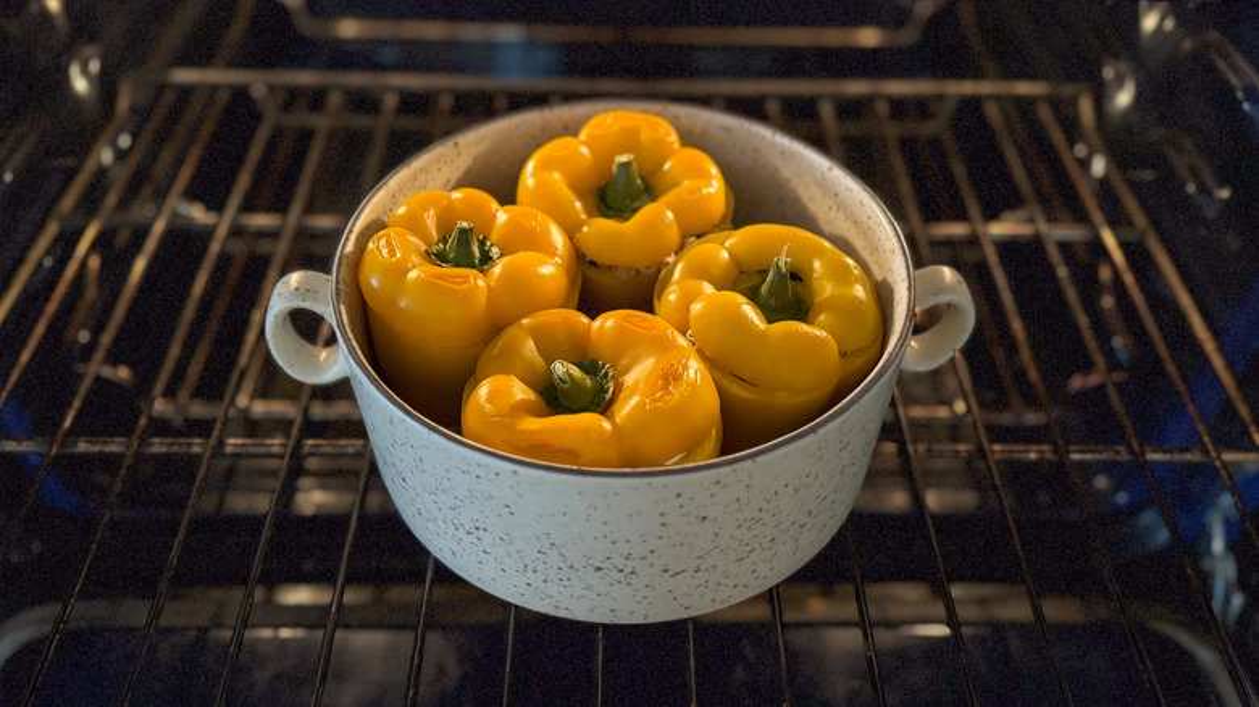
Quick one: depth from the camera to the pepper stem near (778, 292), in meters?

0.588 m

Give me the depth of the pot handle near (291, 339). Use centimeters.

60.2 cm

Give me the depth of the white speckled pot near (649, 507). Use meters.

0.516 m

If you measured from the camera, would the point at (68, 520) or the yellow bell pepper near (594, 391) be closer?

the yellow bell pepper near (594, 391)

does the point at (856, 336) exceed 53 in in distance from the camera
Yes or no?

no

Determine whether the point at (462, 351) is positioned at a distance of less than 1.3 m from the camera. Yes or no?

yes

